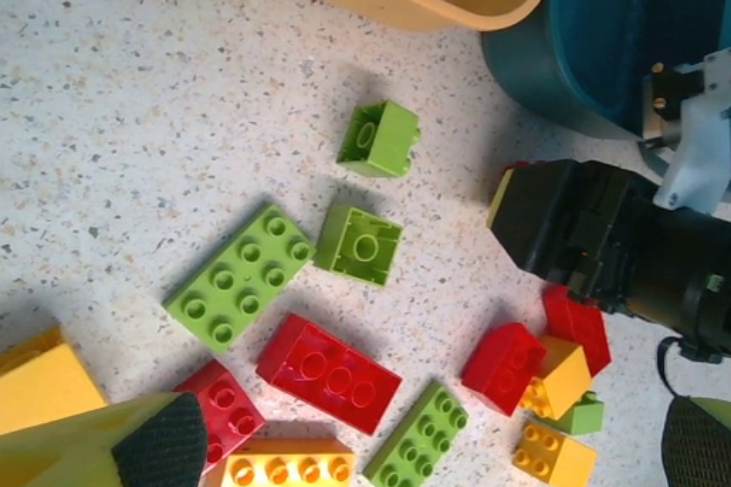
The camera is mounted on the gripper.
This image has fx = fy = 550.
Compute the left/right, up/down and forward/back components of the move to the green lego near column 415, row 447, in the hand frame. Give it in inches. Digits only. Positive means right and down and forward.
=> [-0.4, 6.7, 5.6]
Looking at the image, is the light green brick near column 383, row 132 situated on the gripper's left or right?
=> left
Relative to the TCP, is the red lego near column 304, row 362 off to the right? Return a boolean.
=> false
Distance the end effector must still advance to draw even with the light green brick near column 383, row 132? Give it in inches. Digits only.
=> 6.9
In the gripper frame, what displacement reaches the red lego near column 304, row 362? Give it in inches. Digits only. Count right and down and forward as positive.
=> [-2.3, 3.8, 4.9]
